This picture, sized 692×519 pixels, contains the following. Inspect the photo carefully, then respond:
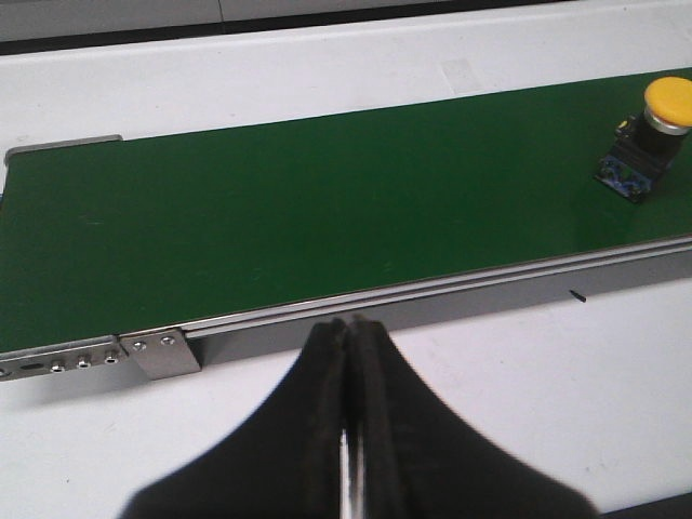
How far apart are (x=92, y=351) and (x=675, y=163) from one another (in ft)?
1.315

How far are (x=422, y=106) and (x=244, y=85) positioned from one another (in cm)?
19.7

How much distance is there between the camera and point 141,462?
12.92 inches

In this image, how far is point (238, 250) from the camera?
13.05 inches

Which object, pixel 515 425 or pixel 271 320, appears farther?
pixel 515 425

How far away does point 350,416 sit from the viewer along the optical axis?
0.104m

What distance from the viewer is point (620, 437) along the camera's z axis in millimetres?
345

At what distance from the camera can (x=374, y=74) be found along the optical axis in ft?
1.745

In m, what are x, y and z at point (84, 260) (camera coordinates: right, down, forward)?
(-0.159, 0.015, 0.325)

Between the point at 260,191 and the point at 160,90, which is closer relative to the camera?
the point at 260,191

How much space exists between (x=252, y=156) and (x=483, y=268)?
17.6 cm

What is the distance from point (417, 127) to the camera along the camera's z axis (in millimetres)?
395

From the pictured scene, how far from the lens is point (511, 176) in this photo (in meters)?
0.370

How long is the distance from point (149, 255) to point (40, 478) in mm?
148

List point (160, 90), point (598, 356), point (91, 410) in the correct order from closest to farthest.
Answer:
1. point (91, 410)
2. point (598, 356)
3. point (160, 90)

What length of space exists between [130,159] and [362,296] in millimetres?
190

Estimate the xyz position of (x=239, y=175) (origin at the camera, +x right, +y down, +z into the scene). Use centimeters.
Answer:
(-7.4, -4.1, 36.5)

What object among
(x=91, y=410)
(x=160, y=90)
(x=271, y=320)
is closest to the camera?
(x=271, y=320)

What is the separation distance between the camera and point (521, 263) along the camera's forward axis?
33.2 cm

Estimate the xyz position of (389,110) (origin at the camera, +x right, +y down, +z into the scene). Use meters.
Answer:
(0.033, -0.095, 0.403)

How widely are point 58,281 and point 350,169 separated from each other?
7.71 inches

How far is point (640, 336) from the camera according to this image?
384mm

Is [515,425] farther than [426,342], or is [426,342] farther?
[426,342]
